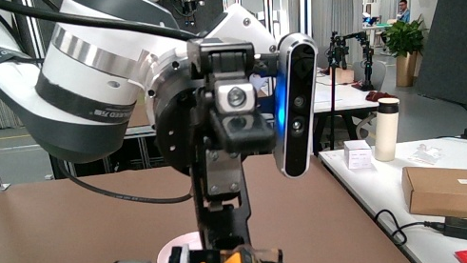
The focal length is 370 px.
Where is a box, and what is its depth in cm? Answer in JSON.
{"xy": [358, 153], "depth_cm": 125.0}
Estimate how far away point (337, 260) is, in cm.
80.0
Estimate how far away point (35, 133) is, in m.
0.341
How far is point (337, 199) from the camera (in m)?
1.056
